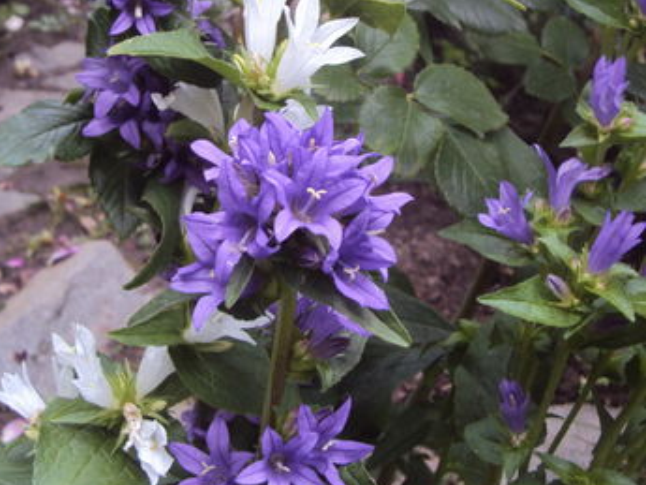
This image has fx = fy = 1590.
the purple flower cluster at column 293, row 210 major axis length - 3.1 inches.
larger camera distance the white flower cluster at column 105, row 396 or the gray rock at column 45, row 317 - The gray rock.
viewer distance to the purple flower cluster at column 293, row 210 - 22.0 inches.
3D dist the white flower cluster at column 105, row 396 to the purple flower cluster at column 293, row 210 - 5.6 inches.
